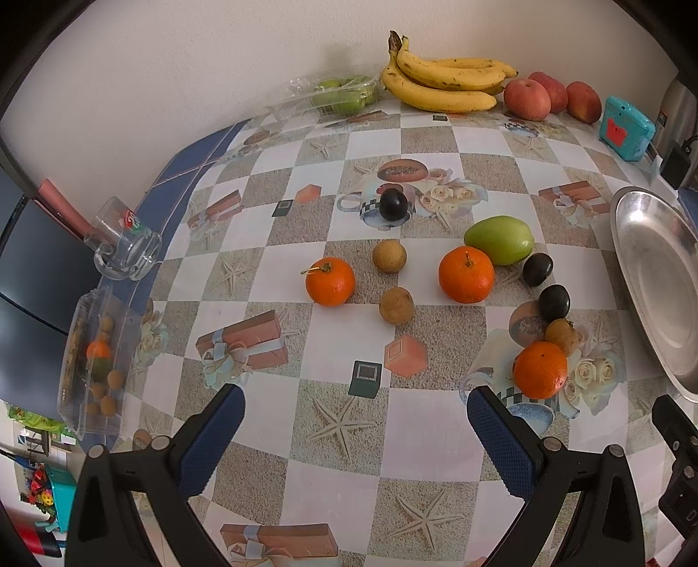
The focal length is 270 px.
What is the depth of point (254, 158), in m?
0.331
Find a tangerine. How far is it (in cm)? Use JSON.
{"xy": [466, 270], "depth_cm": 16.1}
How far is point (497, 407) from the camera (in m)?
0.083
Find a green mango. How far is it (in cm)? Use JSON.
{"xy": [505, 239], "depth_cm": 16.2}
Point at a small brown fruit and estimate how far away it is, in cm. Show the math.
Position in the image: (396, 302)
Endpoints: (396, 287), (396, 324)
Size in pixels = 324 − 287 = 37 px
Actual size ≈ 2.5 cm
Distance from the camera = focal length × actual size / size in pixels = 270 × 2.5 / 37 = 18.2 cm
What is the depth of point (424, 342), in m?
0.181
